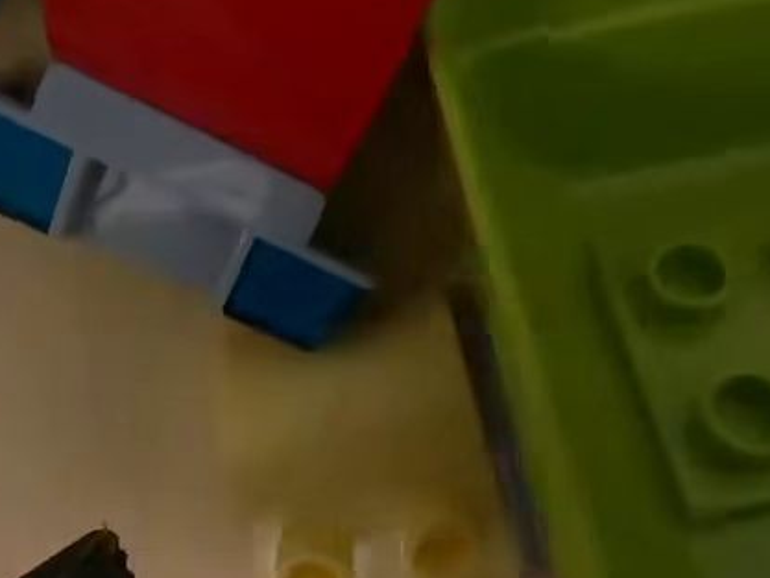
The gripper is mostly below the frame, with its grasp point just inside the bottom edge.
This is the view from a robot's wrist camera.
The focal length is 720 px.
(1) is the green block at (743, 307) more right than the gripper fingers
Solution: Yes
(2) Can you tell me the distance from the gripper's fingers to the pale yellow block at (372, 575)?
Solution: The distance from the fingertips to the pale yellow block at (372, 575) is 0.4 centimeters.
